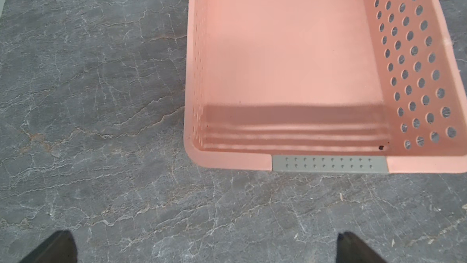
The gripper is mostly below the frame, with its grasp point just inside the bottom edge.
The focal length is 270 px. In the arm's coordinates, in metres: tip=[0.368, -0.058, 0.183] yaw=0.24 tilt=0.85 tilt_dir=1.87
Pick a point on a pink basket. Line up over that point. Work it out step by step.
Pink basket: at (413, 32)
Where the gripper would land: (213, 226)
Error right in the picture ~ 0.190 m
Error up in the picture ~ 0.154 m
Picture right, in the arm's axes = (cos(yaw), sin(yaw)) = (cos(0.24), sin(0.24)) = (0.971, 0.238)
Picture up, in the arm's axes = (-sin(yaw), cos(yaw)) = (-0.238, 0.971)
Move = error right * picture right + error up * picture up = 0.190 * (0.971, 0.238) + 0.154 * (-0.238, 0.971) = (0.148, 0.195) m
New position = tip + move = (0.368, -0.058) + (0.148, 0.195) = (0.516, 0.137) m
Distance to move = sqrt(0.148**2 + 0.195**2) = 0.245 m
Lined up already (within 0.02 m)? 0.245 >= 0.02, so no
